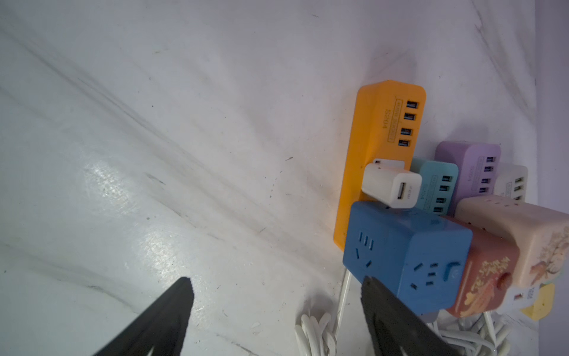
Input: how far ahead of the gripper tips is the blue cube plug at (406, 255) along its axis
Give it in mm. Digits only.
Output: 28
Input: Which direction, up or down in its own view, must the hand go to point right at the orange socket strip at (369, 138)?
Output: up
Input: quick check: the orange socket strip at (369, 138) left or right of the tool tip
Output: right
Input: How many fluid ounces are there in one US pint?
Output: There are 16 US fluid ounces in one US pint.
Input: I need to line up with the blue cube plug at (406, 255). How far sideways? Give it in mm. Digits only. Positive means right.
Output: +78
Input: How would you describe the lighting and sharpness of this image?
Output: The lighting is soft and a little dim, with glare on the pale surface and a slightly soft picture.
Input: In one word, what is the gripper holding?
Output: Nothing
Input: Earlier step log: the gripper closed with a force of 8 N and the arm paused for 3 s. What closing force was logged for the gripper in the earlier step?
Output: 8 N
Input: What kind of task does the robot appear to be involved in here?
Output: Handling or sorting colourful chargers
